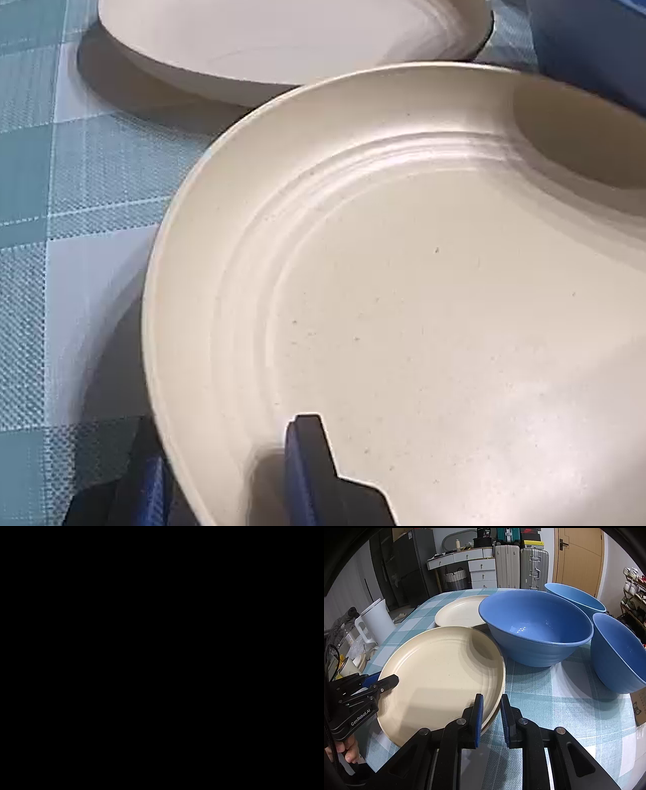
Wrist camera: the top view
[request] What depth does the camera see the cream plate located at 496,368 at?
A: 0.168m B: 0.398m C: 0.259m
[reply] A
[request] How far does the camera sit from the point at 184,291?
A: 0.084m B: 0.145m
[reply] B
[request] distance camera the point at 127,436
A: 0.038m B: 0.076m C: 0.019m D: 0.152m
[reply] D
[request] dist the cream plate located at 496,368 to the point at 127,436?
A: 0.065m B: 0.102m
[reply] B
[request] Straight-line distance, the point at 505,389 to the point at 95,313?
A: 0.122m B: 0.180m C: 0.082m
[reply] A
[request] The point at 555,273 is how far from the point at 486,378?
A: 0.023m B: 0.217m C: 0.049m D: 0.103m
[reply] C
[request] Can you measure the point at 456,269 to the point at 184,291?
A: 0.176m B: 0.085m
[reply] B
